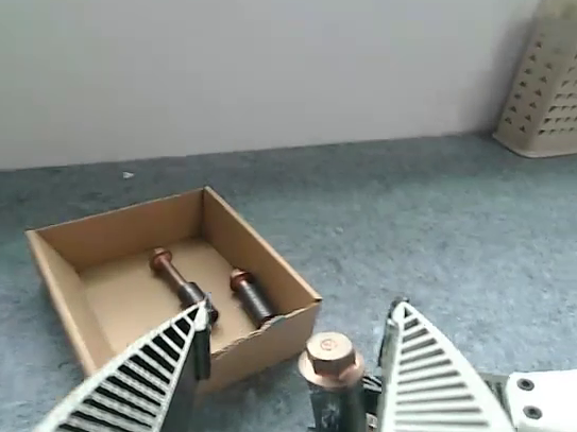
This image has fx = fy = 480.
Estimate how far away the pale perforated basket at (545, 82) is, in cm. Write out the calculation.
Actual size ≈ 16.8 cm
Edge pixels: (535, 15), (535, 157)
Size in pixels = 157 − 15 = 142 px
Distance = focal length × actual size / size in pixels = 480 × 16.8 / 142 = 56.8 cm
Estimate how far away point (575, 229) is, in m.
0.490
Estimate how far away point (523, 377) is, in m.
0.155
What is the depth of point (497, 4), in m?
0.538
